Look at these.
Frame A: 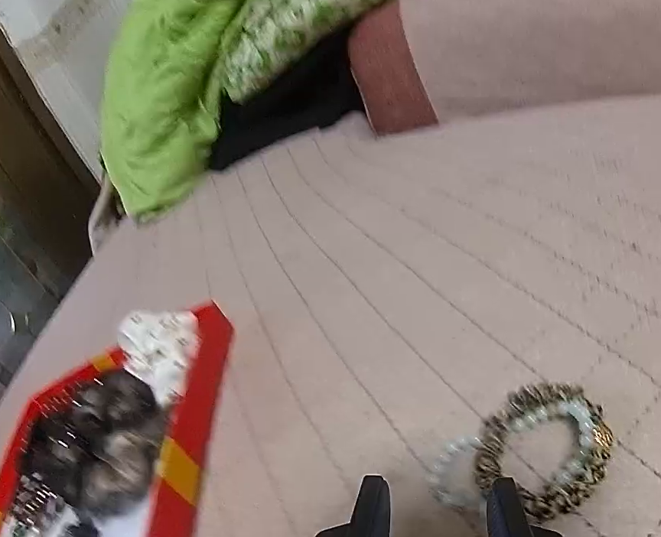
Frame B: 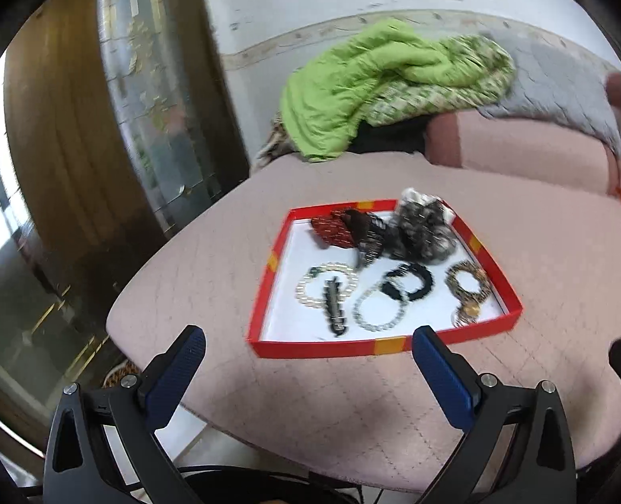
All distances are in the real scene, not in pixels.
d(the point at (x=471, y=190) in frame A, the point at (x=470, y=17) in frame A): 25.7 cm
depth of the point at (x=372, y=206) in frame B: 39.6 cm
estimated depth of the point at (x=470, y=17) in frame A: 46.9 cm
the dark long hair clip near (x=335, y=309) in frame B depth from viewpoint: 23.4 cm
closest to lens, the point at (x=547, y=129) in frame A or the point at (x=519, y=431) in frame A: the point at (x=519, y=431) in frame A
